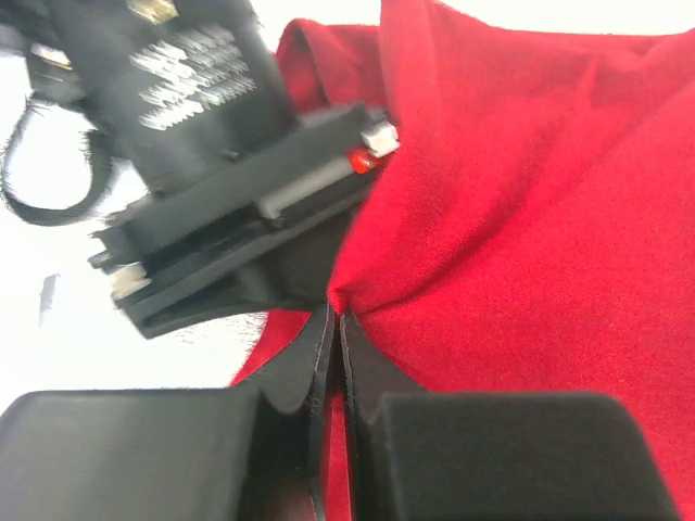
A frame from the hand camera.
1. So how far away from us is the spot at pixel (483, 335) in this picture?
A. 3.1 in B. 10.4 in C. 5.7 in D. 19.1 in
C
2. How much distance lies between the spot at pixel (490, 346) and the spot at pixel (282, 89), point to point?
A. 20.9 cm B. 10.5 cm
B
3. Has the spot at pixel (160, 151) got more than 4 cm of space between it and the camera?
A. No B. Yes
B
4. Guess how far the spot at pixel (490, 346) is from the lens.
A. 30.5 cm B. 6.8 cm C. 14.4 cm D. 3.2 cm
C
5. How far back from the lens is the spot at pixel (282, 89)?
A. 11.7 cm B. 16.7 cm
A
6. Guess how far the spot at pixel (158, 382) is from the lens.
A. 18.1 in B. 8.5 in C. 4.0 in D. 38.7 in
B
